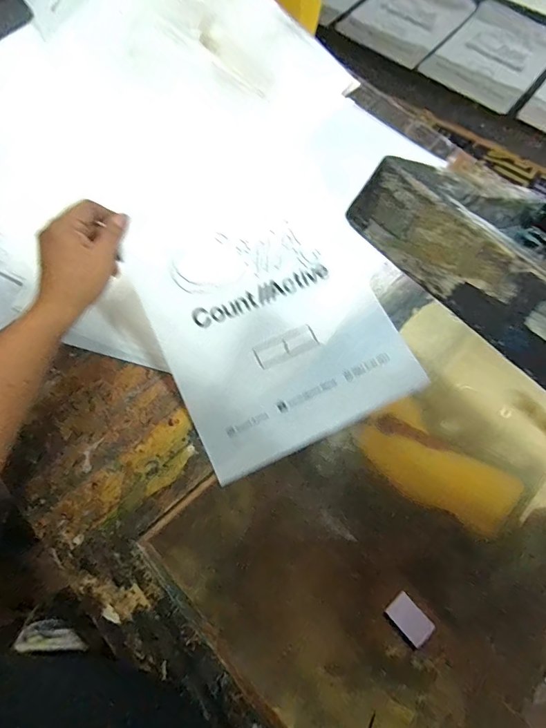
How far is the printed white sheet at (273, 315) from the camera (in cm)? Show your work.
Endpoints: (151, 189), (285, 457)
True size ≈ 35.0 cm
Size in pixels = √((285 − 151)² + (457 − 189)²) = 300 px
Focal length ≈ 420 px
Depth = focal length × true size ÷ size in pixels = 420 × 35.0 ÷ 300 = 49.0 cm
